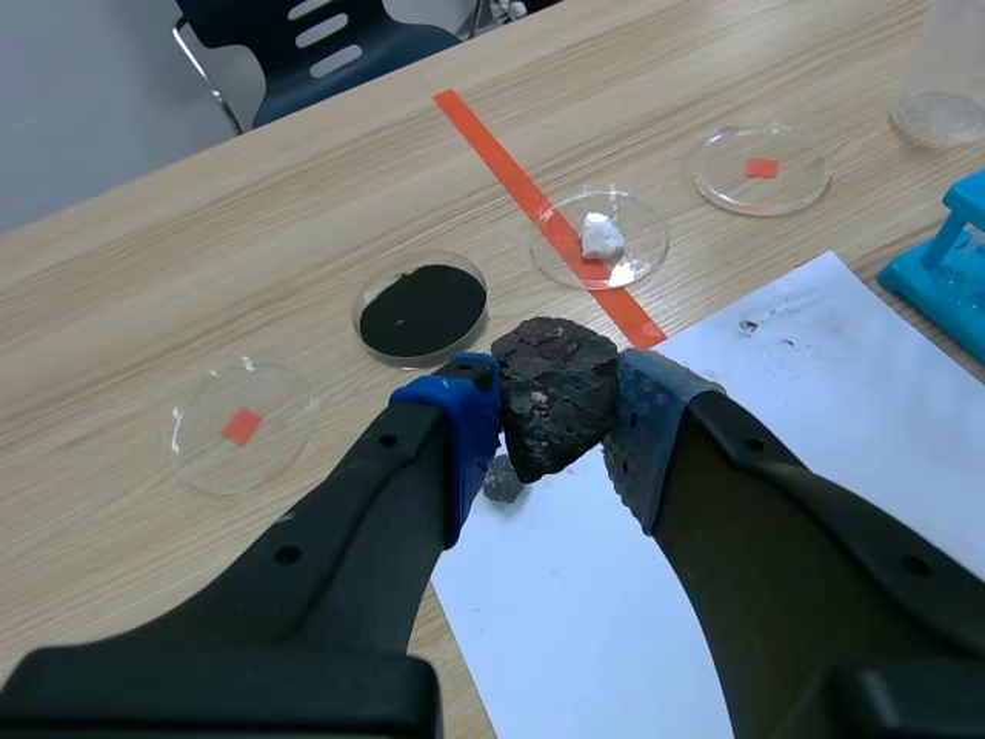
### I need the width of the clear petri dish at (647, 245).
Around 3.5 inches

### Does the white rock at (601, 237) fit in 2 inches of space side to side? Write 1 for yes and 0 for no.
1

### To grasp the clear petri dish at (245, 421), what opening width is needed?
Around 3.5 inches

